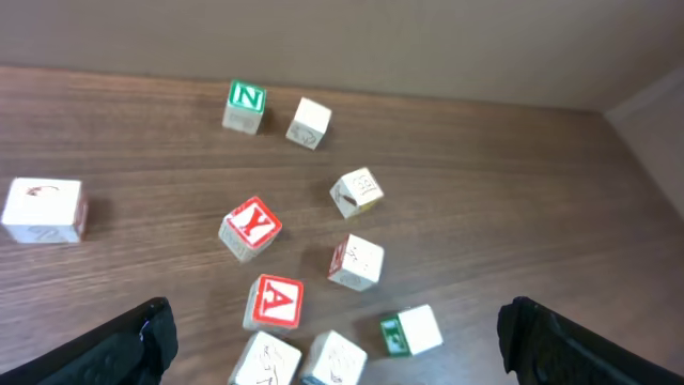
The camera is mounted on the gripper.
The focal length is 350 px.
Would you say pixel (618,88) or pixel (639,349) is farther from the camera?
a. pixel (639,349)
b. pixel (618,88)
b
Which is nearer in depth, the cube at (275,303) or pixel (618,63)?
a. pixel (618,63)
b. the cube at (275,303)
b
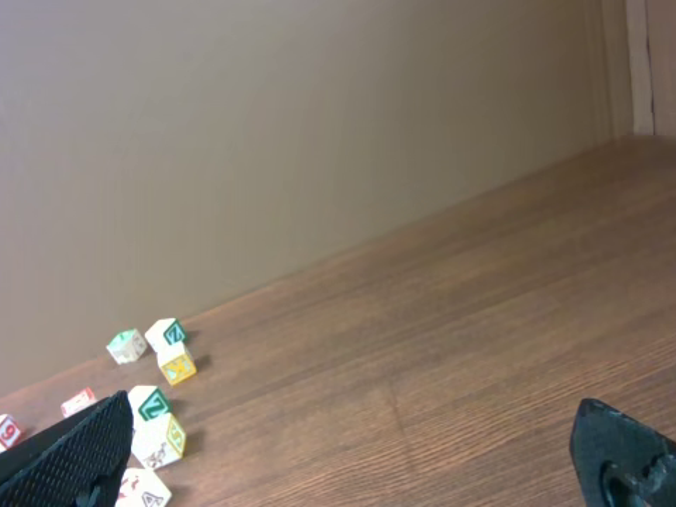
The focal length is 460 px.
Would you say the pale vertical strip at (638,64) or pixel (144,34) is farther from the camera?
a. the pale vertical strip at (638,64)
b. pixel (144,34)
a
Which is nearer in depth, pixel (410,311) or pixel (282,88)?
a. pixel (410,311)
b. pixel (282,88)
a
